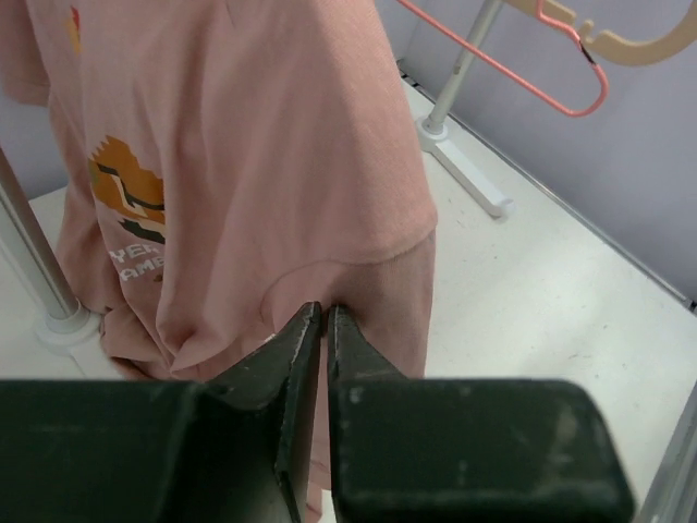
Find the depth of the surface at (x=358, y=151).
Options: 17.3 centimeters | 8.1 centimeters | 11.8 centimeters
11.8 centimeters
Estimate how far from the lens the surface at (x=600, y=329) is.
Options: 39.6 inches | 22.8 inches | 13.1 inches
22.8 inches
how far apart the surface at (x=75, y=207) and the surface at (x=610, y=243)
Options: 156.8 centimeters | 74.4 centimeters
74.4 centimeters
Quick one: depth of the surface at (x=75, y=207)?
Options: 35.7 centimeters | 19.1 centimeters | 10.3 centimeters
35.7 centimeters
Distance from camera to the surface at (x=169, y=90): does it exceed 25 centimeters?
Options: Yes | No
No
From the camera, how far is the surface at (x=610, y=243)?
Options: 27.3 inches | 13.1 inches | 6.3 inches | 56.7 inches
27.3 inches
